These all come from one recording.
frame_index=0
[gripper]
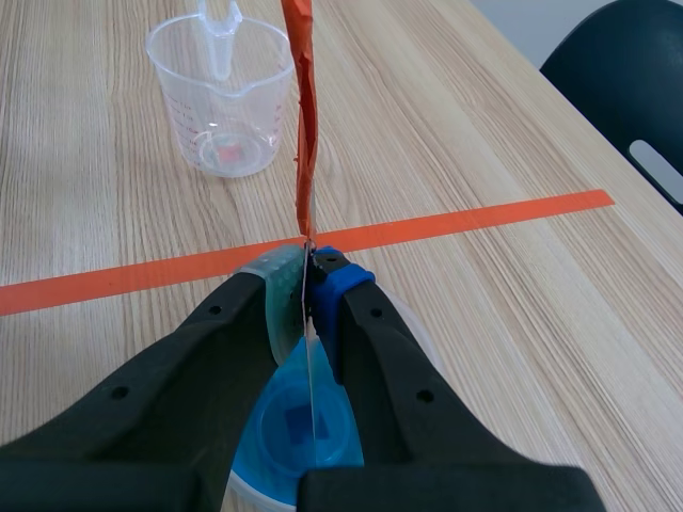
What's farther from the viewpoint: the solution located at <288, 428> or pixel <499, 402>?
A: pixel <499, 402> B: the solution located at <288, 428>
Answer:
A
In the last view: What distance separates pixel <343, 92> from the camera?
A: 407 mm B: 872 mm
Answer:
A
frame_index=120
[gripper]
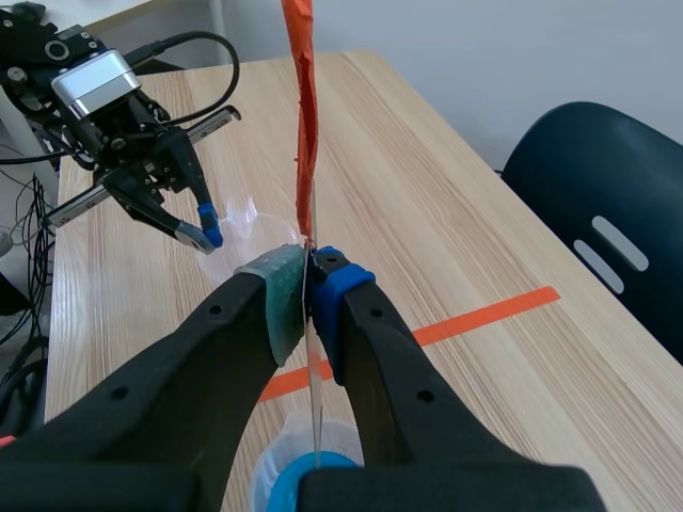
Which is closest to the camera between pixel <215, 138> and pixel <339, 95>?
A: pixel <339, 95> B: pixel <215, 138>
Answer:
B
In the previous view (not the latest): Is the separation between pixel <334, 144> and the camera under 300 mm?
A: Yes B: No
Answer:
B
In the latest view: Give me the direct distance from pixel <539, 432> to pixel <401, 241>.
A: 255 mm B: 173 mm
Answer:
A
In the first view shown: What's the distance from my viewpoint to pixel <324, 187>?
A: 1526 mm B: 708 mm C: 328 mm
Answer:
C
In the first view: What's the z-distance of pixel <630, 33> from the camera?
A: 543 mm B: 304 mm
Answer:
A
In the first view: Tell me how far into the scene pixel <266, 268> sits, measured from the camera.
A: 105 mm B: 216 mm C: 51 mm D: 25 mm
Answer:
A
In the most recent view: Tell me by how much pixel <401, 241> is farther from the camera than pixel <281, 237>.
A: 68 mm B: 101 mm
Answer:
B
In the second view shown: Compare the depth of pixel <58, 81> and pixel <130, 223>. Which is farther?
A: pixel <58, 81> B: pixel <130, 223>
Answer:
B
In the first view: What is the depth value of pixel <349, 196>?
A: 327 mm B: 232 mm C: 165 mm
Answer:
A
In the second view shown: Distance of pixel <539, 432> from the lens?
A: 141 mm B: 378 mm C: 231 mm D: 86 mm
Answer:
B
